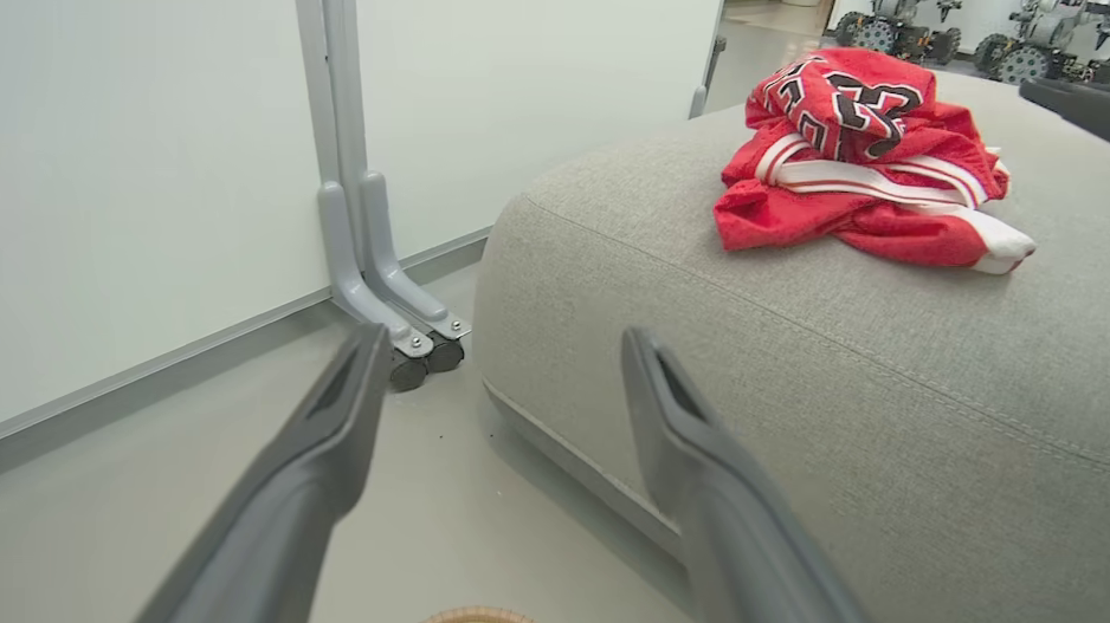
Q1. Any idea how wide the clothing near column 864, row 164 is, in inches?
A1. 7.7 in

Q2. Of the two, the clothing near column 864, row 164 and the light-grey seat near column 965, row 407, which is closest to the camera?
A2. the light-grey seat

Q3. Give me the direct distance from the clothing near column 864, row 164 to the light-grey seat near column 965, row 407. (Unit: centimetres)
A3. 18.5 cm

